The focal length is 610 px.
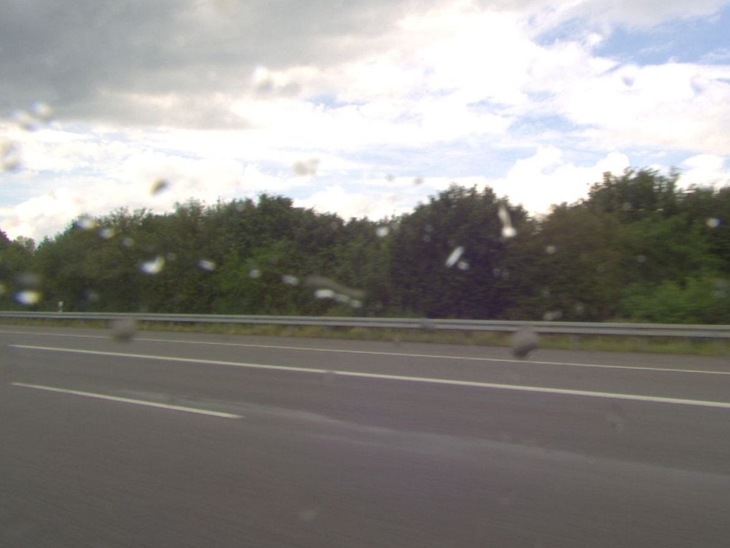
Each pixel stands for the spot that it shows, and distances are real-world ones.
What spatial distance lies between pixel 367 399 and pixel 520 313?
21083mm

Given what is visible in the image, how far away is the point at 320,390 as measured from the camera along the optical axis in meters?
9.80

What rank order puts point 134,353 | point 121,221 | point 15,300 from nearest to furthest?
point 134,353, point 121,221, point 15,300

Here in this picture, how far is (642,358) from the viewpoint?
13934 millimetres

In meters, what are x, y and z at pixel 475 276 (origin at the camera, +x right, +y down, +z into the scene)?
(5.58, 0.11, 30.06)

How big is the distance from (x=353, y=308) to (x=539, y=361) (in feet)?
70.9

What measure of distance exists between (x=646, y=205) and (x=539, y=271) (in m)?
12.5

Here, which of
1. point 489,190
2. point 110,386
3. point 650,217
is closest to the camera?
point 110,386

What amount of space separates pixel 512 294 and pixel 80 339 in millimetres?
18160

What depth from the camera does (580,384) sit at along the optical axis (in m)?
9.85

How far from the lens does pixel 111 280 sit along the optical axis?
46426 millimetres

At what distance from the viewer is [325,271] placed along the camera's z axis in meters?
40.1

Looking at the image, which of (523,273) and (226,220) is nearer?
(523,273)

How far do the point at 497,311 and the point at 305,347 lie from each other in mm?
14774

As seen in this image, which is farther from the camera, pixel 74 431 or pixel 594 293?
pixel 594 293

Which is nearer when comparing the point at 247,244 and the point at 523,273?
the point at 523,273

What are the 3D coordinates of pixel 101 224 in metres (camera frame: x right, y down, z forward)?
(-21.33, -3.84, 53.63)

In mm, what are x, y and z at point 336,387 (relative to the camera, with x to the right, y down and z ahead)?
(-445, 1794, 10076)

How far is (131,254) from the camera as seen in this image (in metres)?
48.4

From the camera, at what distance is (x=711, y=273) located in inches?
1116

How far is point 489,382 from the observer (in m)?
10.1

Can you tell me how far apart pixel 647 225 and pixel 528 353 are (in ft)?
63.5

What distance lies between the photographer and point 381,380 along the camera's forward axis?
1079cm
